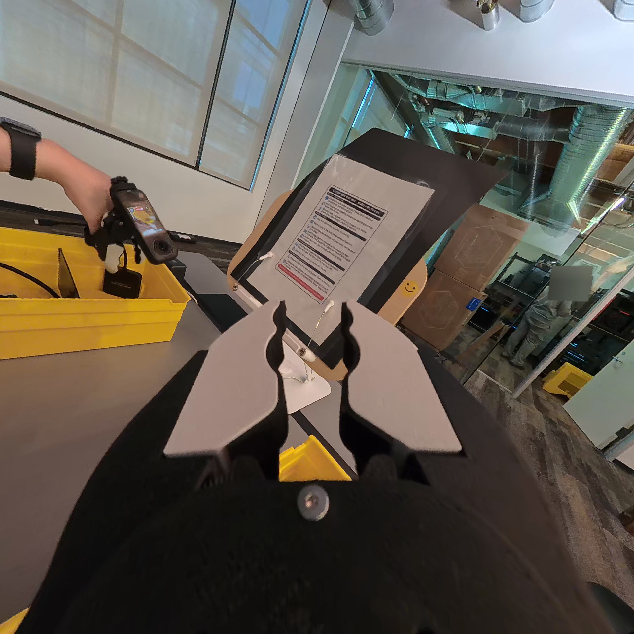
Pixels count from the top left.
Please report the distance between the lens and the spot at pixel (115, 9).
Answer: 6.3 feet, roughly.
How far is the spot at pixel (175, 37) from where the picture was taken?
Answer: I'd say 7.3 feet.
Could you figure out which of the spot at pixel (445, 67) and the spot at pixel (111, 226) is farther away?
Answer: The spot at pixel (445, 67) sits farther back.
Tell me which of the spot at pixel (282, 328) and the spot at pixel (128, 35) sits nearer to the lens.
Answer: The spot at pixel (282, 328), by the look of it.
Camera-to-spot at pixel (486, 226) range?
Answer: It's 8.5 feet away.
